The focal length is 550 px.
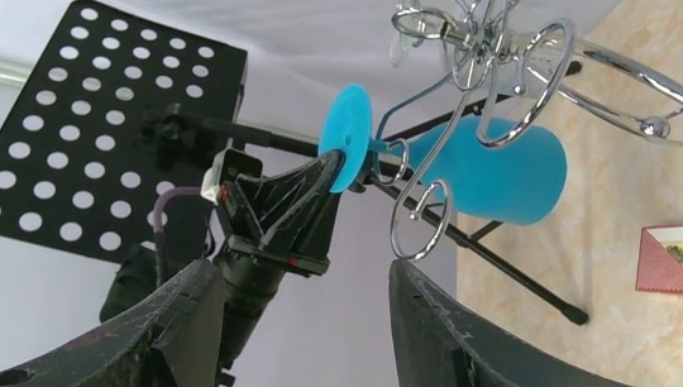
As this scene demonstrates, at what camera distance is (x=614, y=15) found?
28.54 inches

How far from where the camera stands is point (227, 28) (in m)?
0.829

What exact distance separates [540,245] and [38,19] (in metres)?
0.832

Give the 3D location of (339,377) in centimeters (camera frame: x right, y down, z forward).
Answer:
(-0.5, 30.4, 90.0)

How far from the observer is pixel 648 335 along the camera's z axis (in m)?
0.549

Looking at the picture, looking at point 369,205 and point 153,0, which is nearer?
point 153,0

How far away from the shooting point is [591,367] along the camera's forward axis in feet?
2.014

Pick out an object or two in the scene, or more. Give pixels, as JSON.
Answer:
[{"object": "blue glass", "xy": [488, 171]}]

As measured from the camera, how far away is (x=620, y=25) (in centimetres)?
70.5

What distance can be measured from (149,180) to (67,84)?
0.173 metres

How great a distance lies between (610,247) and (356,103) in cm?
41.3

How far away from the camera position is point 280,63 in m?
0.890

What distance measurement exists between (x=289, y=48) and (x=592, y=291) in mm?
550

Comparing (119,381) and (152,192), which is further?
(152,192)

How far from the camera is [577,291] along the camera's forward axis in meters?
0.665

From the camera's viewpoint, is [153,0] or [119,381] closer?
[119,381]

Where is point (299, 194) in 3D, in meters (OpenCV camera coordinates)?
(-0.031, 0.000, 0.393)

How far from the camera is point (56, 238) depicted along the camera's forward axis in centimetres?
57.7
